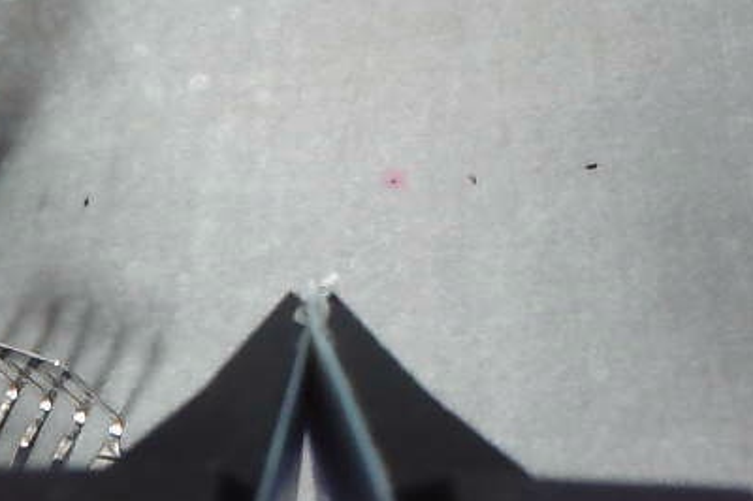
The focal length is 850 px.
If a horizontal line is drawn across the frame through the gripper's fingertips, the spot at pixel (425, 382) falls below it.
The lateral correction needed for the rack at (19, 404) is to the left.
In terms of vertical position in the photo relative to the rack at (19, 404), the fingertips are further up.
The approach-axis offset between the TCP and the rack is 20.4 cm.
